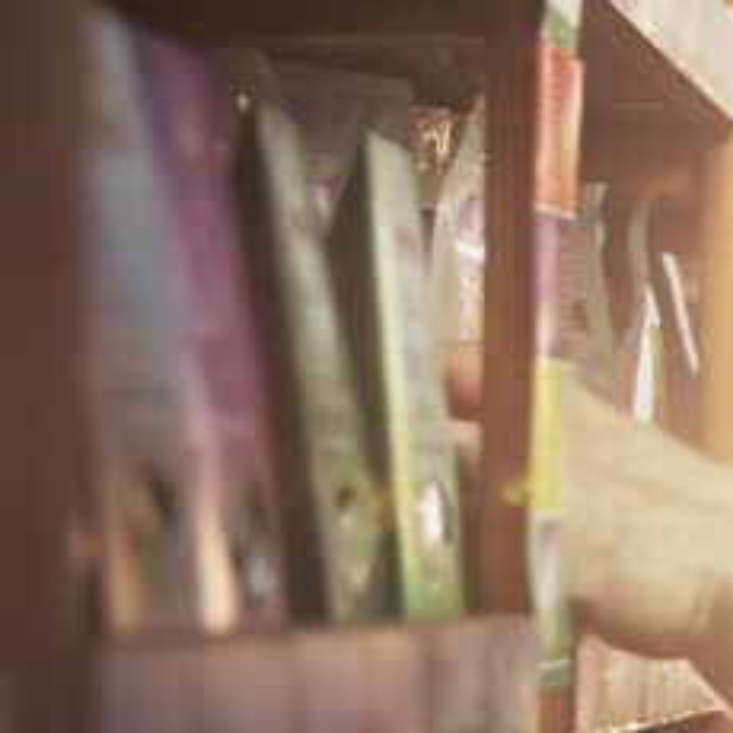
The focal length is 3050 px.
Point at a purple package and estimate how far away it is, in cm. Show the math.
Location: (215, 342)
Endpoints: (176, 49), (259, 623)
Size in pixels = sqrt((259 - 176)^2 + (623 - 49)^2) = 580 px
Actual size: about 18.8 cm
Depth = focal length * actual size / size in pixels = 3050 * 18.8 / 580 = 98.9 cm
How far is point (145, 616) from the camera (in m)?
0.929
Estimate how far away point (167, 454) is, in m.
0.944
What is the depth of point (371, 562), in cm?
108.4
